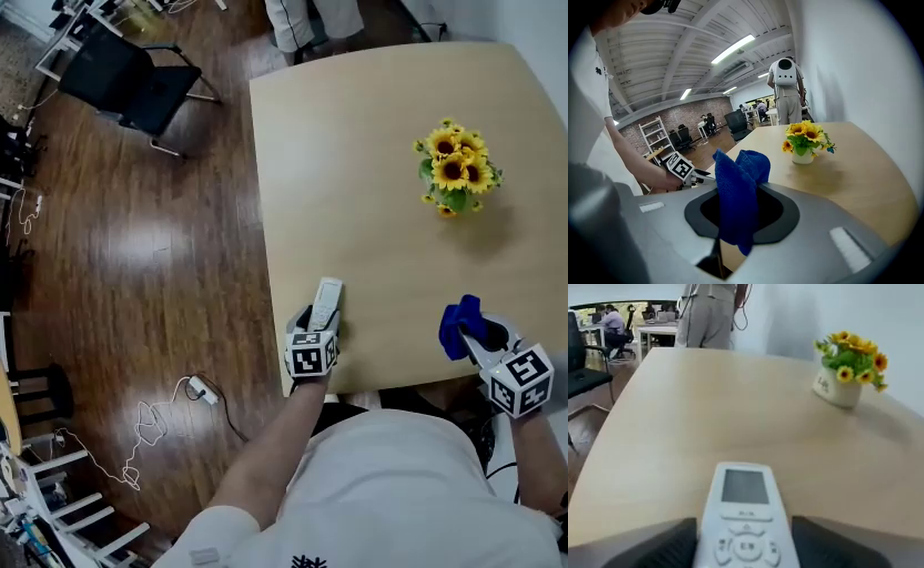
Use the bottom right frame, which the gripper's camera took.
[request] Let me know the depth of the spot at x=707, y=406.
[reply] Roughly 28.5 cm.
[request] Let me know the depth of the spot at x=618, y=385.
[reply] Roughly 202.2 cm.
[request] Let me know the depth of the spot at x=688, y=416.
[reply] Roughly 24.9 cm.
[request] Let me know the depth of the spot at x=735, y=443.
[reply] Roughly 21.5 cm.
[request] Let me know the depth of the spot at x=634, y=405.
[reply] Roughly 24.8 cm.
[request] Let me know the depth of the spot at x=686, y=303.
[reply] Roughly 100.8 cm.
